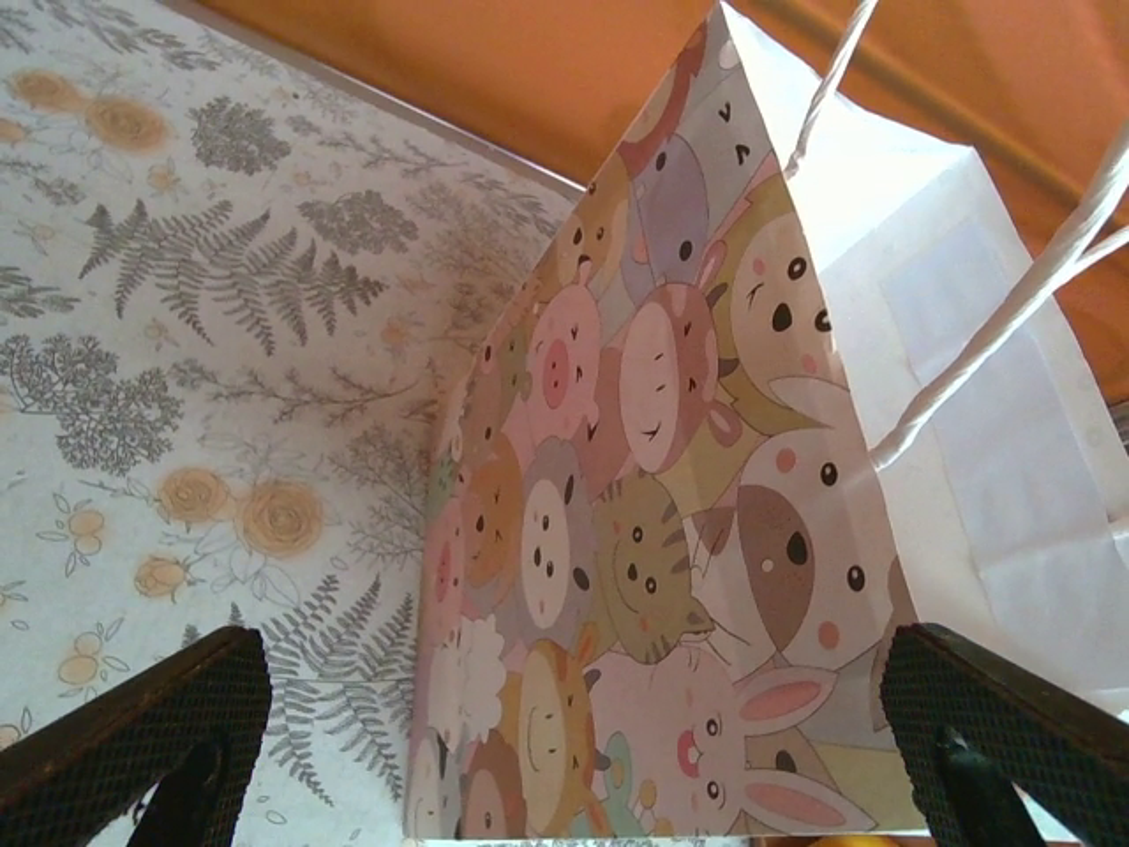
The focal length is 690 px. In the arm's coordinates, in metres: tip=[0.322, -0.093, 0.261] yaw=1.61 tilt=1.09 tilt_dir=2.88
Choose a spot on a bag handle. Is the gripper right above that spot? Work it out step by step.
Bag handle: pixel (1064, 260)
Where the gripper would land: (283, 781)
Gap right in the picture ≈ 0.042 m
Gap up in the picture ≈ 0.044 m
Picture right, in the arm's axes = (cos(yaw), sin(yaw)) = (cos(1.61), sin(1.61)) = (-0.039, 0.999)
Picture up, in the arm's axes = (-sin(yaw), cos(yaw)) = (-0.999, -0.039)
Move = gap right × picture right + gap up × picture up = 0.042 × (-0.039, 0.999) + 0.044 × (-0.999, -0.039) = (-0.046, 0.040) m
New position = tip + move = (0.322, -0.093) + (-0.046, 0.040) = (0.276, -0.053) m
Length of the move = √((-0.046)² + 0.040²) = 0.061 m
Lined up (within 0.02 m)? 0.061 ≥ 0.02, so no
